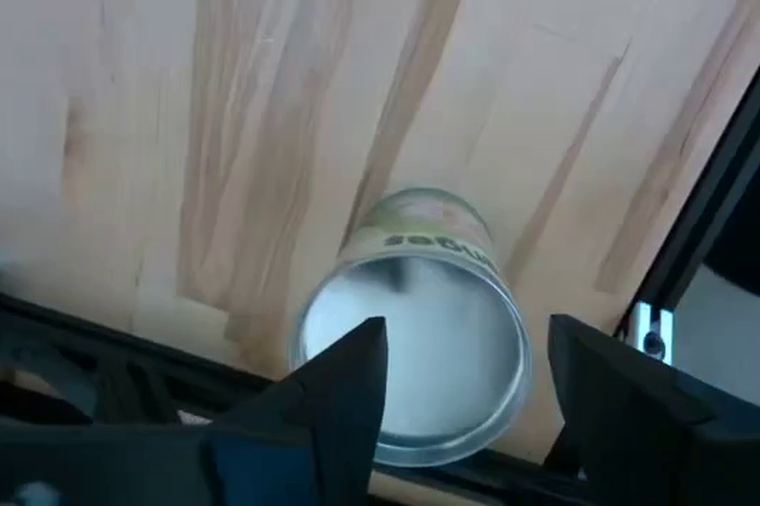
Q: Tell me how to nudge the arm so it's aiming right at the can.
A: 13 millimeters to the left and 10 millimeters up.
Q: How far away does the can sit from the point where this was shot?
A: ~119 millimeters.
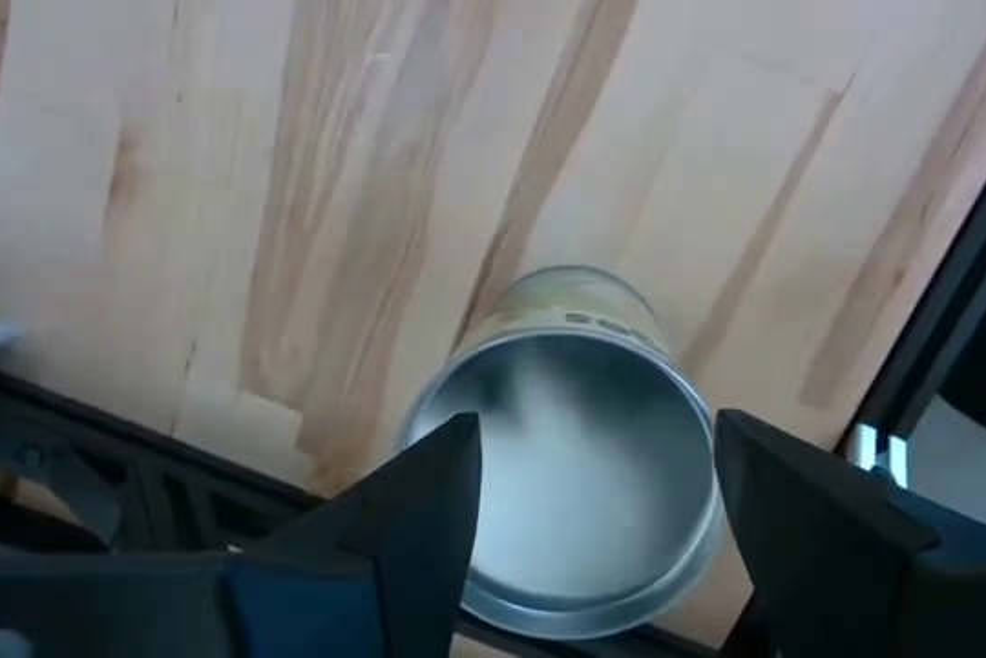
Q: How far away does the grey-lidded can @ (596, 549) sit from the point where this was shot?
A: ~132 millimeters.
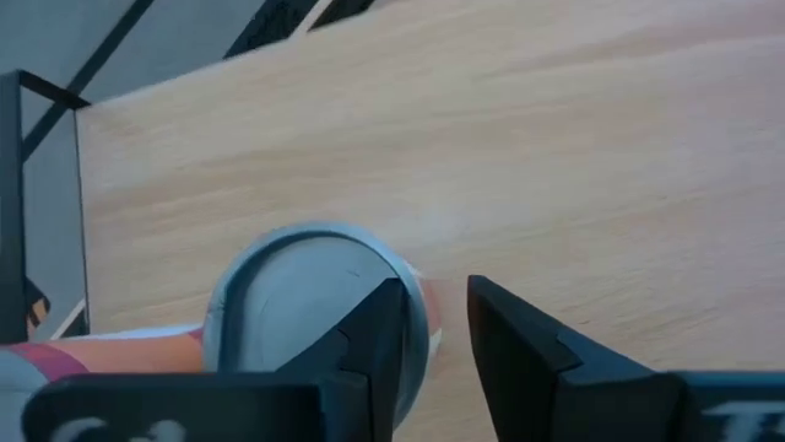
Q: How far away does the grey-lidded can sit from the point where this was shot?
A: ~113 millimeters.
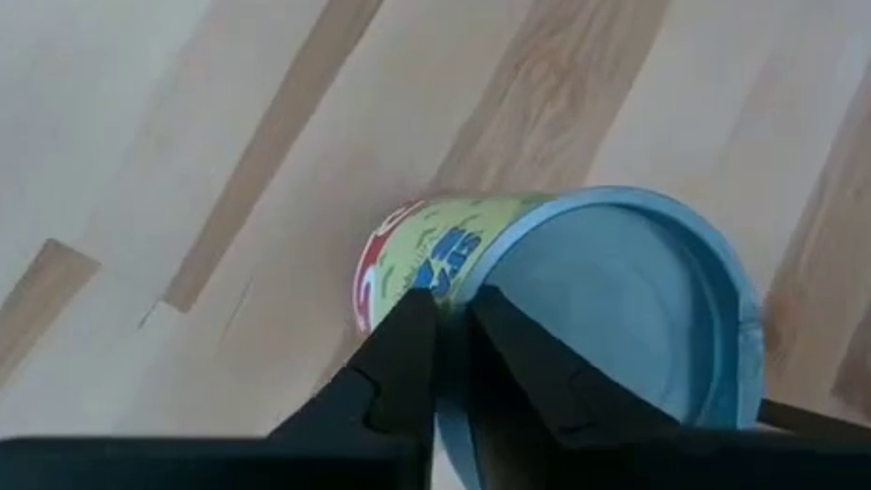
Q: How far away does the blue lid sit from the point where this was shot?
A: ~109 millimeters.
